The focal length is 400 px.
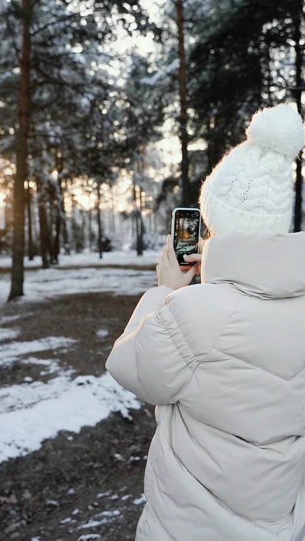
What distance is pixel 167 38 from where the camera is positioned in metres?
12.0

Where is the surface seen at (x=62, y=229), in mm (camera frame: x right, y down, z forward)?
(-9346, -4210, 41543)

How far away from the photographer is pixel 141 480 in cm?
376

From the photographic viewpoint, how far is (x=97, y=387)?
5338 millimetres

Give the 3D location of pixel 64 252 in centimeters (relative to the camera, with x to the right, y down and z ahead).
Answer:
(-816, -163, 3705)

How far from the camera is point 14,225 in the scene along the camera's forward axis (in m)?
11.9

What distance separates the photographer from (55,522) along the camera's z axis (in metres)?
3.26

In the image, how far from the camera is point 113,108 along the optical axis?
1191cm

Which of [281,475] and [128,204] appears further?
[128,204]

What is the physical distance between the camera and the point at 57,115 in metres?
13.6

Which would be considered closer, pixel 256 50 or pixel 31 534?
pixel 31 534

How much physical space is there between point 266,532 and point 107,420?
3.61 meters

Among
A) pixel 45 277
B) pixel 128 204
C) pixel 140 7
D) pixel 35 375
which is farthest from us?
pixel 128 204

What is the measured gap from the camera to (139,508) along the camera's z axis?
10.8ft

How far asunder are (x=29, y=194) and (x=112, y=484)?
19848 mm

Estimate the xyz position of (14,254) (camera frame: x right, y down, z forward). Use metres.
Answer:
(-4.18, -0.47, 12.14)

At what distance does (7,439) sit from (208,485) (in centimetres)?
341

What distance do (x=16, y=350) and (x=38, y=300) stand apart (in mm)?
4982

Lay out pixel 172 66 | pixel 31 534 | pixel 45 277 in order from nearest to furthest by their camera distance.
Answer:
pixel 31 534 → pixel 172 66 → pixel 45 277

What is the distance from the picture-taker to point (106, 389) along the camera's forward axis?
5.32 metres

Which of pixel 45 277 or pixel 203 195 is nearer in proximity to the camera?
pixel 203 195

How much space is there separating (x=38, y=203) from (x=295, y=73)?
12.8 metres

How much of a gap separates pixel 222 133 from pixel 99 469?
9073 mm
